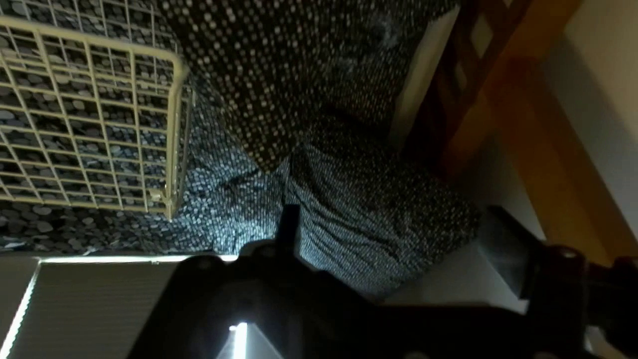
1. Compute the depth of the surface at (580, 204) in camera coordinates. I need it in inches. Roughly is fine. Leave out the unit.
18
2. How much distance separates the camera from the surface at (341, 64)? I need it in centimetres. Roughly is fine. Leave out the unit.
43
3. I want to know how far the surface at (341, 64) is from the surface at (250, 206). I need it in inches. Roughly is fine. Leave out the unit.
31
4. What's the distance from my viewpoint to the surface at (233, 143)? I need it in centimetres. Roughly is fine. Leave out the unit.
86
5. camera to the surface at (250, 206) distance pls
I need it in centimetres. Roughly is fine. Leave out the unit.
115
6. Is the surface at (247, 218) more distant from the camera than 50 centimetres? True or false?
true
